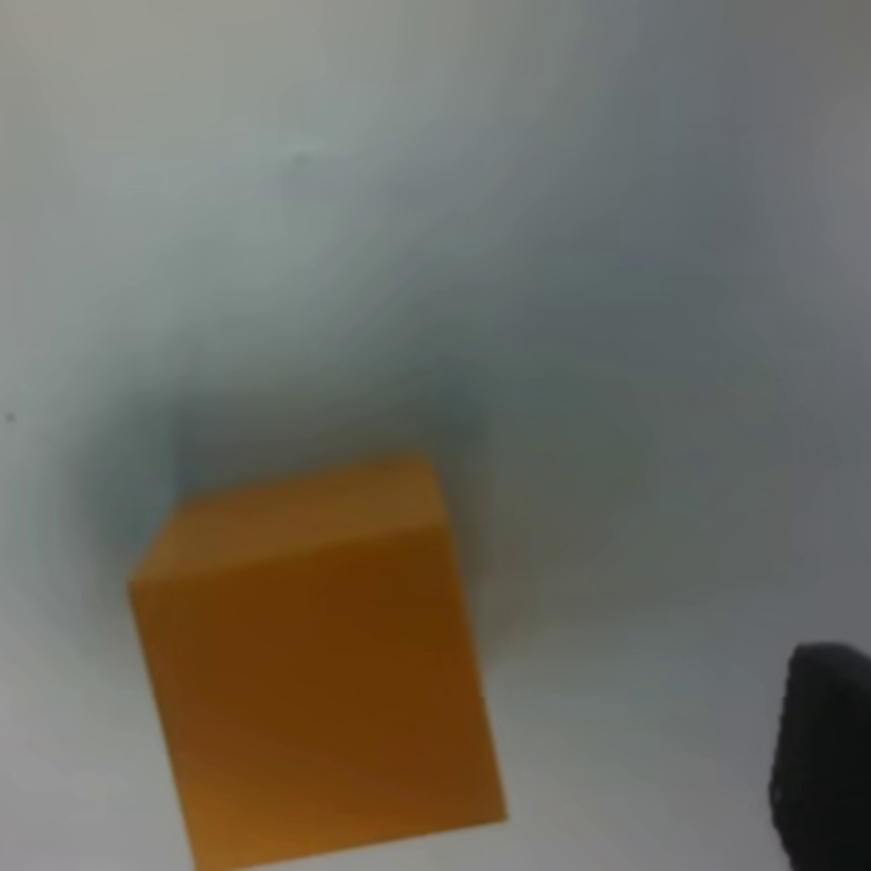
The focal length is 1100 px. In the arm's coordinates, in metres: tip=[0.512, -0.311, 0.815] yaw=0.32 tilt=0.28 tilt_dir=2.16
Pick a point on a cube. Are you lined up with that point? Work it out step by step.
Cube: pixel (320, 663)
Where the gripper would land: (338, 689)
Gap right in the picture ≈ -0.002 m
Gap up in the picture ≈ 0.003 m
Picture right, in the arm's axes = (cos(yaw), sin(yaw)) = (cos(0.32), sin(0.32)) = (0.949, 0.315)
Picture up, in the arm's axes = (-sin(yaw), cos(yaw)) = (-0.315, 0.949)
Move = gap right × picture right + gap up × picture up = -0.002 × (0.949, 0.315) + 0.003 × (-0.315, 0.949) = (-0.003, 0.002) m
Goal = tip + move = (0.512, -0.311) + (-0.003, 0.002) = (0.509, -0.309) m
Distance to move = √((-0.003)² + 0.002²) = 0.004 m
Lined up (within 0.02 m)? 0.004 < 0.02, so yes
